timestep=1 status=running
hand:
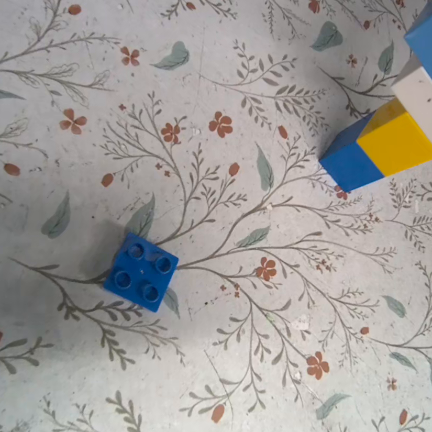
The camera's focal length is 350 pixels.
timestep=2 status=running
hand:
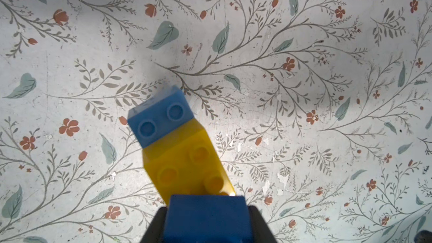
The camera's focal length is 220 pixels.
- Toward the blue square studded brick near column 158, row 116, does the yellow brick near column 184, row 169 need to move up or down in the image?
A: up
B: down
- A
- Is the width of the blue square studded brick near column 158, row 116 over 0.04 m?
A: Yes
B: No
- B
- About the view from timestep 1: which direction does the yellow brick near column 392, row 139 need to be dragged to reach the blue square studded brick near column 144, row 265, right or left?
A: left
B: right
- A
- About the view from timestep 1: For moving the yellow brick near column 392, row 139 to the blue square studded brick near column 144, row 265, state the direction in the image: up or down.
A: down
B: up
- A
